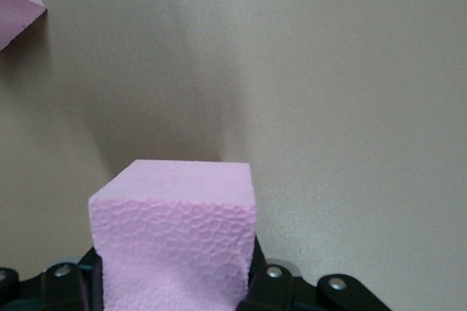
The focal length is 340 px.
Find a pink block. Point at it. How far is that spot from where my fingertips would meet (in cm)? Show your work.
Where the fingertips would meet: at (181, 252), depth ≈ 16.4 cm
Pink block: at (174, 220), depth ≈ 11.5 cm
Ahead = object depth − fingertip depth = 11.5 − 16.4 = -4.9 cm
Right of the fingertips ≈ 0.1 cm
Down from the fingertips ≈ -2.9 cm
Straight-line distance = √(ahead² + right² + down²) = √((-4.9)² + 0.1² + (-2.9)²) = 5.7 cm
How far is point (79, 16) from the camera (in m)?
0.205
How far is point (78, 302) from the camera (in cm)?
9.2
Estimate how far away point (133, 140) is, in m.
0.212
